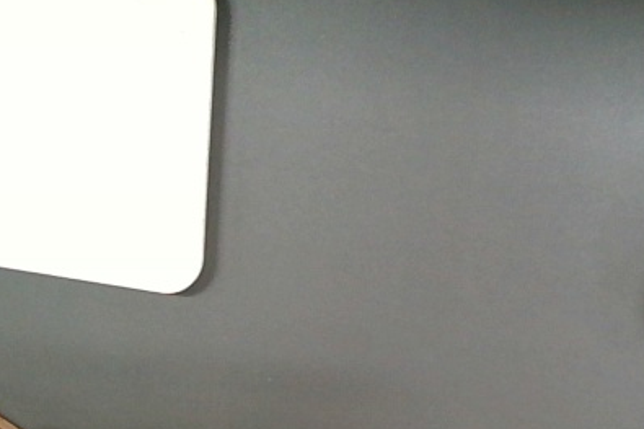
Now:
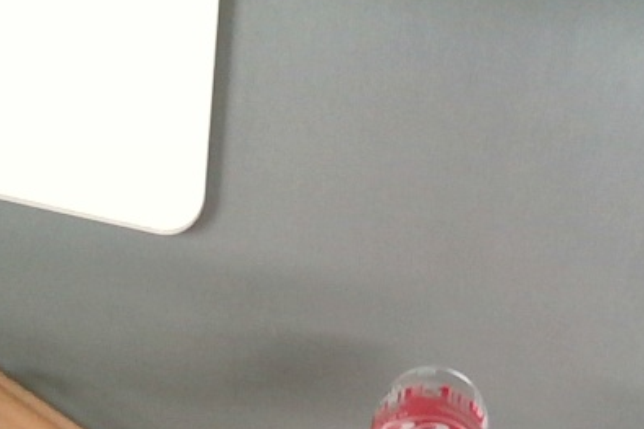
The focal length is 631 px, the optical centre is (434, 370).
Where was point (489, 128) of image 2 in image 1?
[449, 185]
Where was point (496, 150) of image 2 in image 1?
[456, 205]
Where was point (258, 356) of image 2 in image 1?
[255, 402]
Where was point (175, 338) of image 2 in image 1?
[179, 390]
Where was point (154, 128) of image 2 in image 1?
[158, 204]
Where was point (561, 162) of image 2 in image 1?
[515, 211]
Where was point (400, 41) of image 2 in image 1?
[366, 118]
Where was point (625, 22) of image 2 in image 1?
[558, 89]
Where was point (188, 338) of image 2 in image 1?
[191, 389]
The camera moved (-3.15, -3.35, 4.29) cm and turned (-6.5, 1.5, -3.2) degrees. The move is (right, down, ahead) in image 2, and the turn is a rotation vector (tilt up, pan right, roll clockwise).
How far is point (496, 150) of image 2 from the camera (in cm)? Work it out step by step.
Match in image 1: (456, 205)
Lens distortion: small
Corrected for the turn = (456, 205) rotated by (6.5, -1.5, 3.2) degrees = (452, 127)
Shift in x = 452 - 496 = -44 px
Pixels from centre = 452 - 434 = 18 px
Depth = (focal length * move right - pixels from centre * move ahead) / shift = (631 * (-3.15) - 18 * 4.29) / (-44) = (-1987.65 - 77.22) / (-44) = -2064.87 / (-44) = 46.9 cm
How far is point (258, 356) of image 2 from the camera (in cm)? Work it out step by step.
Match in image 1: (255, 402)
Lens distortion: small
Corrected for the turn = (255, 402) rotated by (6.5, -1.5, 3.2) degrees = (237, 320)
Shift in y = 320 - 356 = -36 px
Pixels from centre = 320 - 370 = -50 px
Depth = (focal length * move down - pixels from centre * move ahead) / shift = (631 * (-3.35) - (-50) * 4.29) / (-36) = (-2113.85 - (-214.5)) / (-36) = -1899.35 / (-36) = 52.8 cm
